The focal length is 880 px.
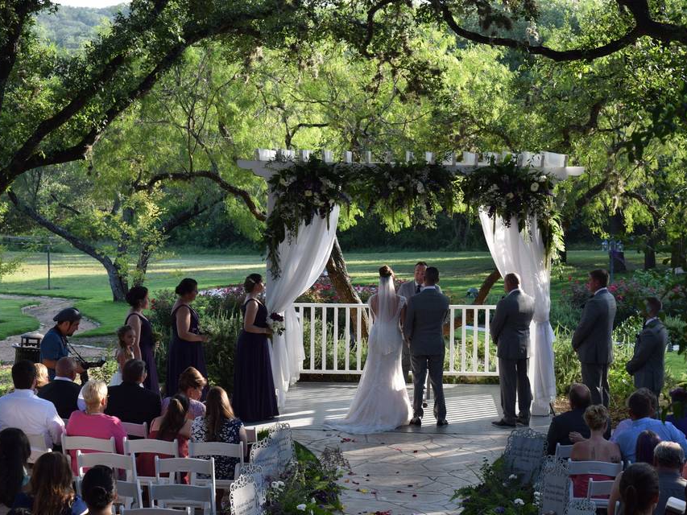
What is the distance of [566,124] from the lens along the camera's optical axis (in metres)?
13.7

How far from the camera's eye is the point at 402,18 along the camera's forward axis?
12354 mm

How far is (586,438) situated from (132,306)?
446 cm

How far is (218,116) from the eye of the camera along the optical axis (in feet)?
50.9

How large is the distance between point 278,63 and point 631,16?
6.79 metres

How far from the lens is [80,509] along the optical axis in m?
4.44

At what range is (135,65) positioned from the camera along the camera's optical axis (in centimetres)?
1711

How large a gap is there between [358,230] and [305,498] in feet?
126

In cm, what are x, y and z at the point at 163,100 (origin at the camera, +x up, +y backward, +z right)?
(277, -1548, -316)

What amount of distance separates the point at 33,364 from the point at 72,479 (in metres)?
2.03

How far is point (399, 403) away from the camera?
9.07 meters

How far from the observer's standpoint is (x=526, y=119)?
47.1ft

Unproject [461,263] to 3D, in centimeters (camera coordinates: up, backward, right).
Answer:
(-25, -3647, 489)

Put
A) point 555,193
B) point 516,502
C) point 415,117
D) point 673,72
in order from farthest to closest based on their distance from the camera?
point 415,117 > point 555,193 > point 673,72 > point 516,502

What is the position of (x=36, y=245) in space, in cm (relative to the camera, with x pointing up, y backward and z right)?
(23, -1767, -616)

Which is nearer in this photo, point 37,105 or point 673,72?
point 673,72

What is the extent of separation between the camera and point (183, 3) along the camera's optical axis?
10.7 metres

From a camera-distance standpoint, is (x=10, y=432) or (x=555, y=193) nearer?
(x=10, y=432)

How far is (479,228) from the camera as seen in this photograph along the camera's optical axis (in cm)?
4296

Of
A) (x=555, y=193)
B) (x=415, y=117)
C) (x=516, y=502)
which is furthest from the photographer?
(x=415, y=117)

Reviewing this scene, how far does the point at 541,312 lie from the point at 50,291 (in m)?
26.2

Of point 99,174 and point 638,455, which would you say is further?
point 99,174

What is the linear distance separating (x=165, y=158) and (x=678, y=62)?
10.8m
